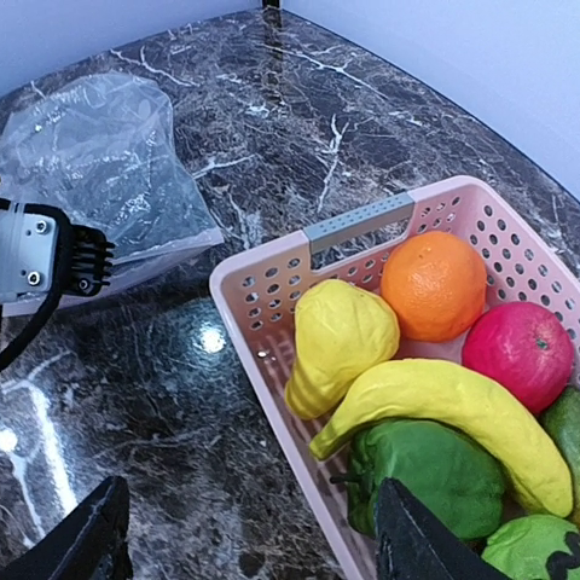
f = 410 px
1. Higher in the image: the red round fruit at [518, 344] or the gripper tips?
the red round fruit at [518, 344]
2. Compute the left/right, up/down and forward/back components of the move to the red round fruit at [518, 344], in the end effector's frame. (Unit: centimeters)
15.5 centimetres right, 3.0 centimetres down, 11.0 centimetres forward
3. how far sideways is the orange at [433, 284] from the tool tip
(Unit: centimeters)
11.0 centimetres right
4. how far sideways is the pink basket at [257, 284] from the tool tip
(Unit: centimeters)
0.3 centimetres right
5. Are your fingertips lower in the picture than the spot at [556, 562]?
no
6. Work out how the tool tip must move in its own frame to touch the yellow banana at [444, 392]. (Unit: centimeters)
9.8 centimetres right, 4.2 centimetres down, 8.9 centimetres forward
